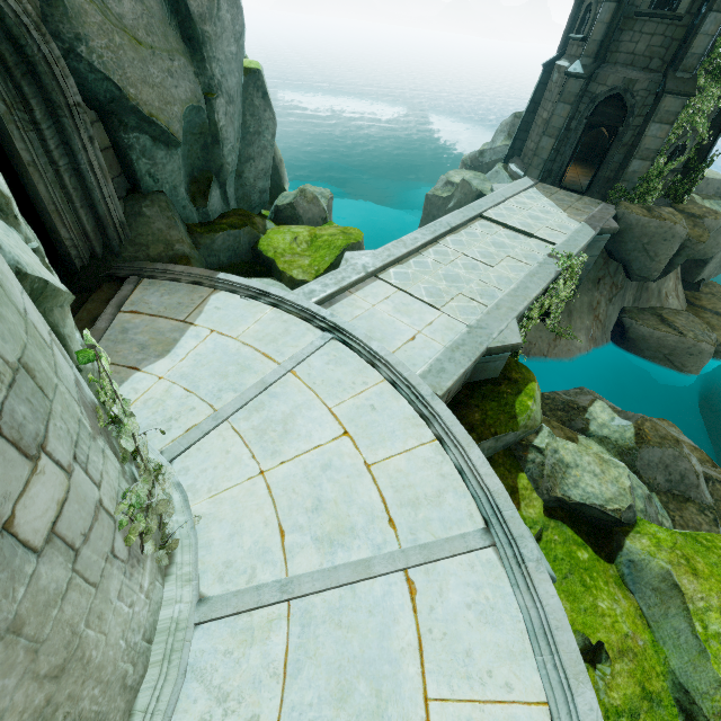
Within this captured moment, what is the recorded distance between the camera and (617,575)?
7.31 meters

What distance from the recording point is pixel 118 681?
2969 millimetres

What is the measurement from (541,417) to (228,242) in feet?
30.6

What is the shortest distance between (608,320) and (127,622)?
1933 cm

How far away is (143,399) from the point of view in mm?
5895

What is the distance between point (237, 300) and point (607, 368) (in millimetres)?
16664

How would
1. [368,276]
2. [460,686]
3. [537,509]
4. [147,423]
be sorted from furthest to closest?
[368,276], [537,509], [147,423], [460,686]

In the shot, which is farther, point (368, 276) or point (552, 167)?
point (552, 167)

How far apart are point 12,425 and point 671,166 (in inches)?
828

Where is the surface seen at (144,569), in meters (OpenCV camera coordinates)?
(-2.08, 2.01, 3.47)

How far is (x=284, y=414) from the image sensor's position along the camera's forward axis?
19.5 ft

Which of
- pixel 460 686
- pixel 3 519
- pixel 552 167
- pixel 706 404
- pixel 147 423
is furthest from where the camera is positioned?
pixel 706 404

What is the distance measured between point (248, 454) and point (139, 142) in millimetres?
6914

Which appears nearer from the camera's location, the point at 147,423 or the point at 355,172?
the point at 147,423

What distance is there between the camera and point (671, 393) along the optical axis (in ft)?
57.9

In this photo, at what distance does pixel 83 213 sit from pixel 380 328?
659 cm

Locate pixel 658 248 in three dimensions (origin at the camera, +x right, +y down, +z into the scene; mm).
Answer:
(11662, -4387, 14109)

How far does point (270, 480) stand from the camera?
5.12m

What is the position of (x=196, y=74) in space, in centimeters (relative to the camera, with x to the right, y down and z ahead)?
(-376, -655, 827)

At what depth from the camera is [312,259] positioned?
1049 cm

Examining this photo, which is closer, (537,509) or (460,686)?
(460,686)

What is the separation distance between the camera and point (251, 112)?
10.6m

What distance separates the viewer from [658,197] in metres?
15.6
